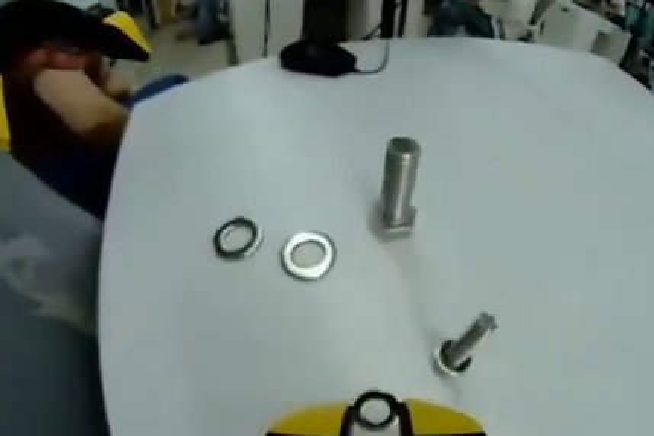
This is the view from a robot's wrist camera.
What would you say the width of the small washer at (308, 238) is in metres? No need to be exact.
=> Approximately 0.03 metres.
